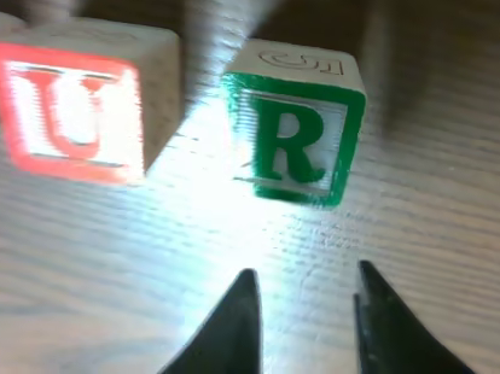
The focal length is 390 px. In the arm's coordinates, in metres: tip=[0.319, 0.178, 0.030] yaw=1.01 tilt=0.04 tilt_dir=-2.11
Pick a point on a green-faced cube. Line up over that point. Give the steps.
Green-faced cube: at (294, 85)
Where the gripper would land: (302, 212)
Offset right in the image: about -0.001 m
Offset up in the image: about 0.052 m
Image right, in the arm's axes = (cos(yaw), sin(yaw)) = (cos(1.01), sin(1.01)) = (0.532, 0.847)
Image up, in the arm's axes = (-sin(yaw), cos(yaw)) = (-0.847, 0.532)
Move = offset right * image right + offset up * image up = -0.001 * (0.532, 0.847) + 0.052 * (-0.847, 0.532) = (-0.045, 0.027) m
Target = tip + move = (0.319, 0.178) + (-0.045, 0.027) = (0.274, 0.205) m
Distance to move = sqrt((-0.045)^2 + 0.027^2) = 0.052 m
Lined up already (within 0.02 m)? 0.052 >= 0.02, so no
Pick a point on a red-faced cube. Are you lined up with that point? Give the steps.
Red-faced cube: at (85, 71)
Where the gripper would land: (302, 212)
Offset right in the image: about -0.044 m
Offset up in the image: about 0.053 m
Image right, in the arm's axes = (cos(yaw), sin(yaw)) = (cos(1.01), sin(1.01)) = (0.532, 0.847)
Image up, in the arm's axes = (-sin(yaw), cos(yaw)) = (-0.847, 0.532)
Move = offset right * image right + offset up * image up = -0.044 * (0.532, 0.847) + 0.053 * (-0.847, 0.532) = (-0.068, -0.009) m
Target = tip + move = (0.319, 0.178) + (-0.068, -0.009) = (0.251, 0.169) m
Distance to move = sqrt((-0.068)^2 + (-0.009)^2) = 0.069 m
Lined up (within 0.02 m)? 0.069 >= 0.02, so no
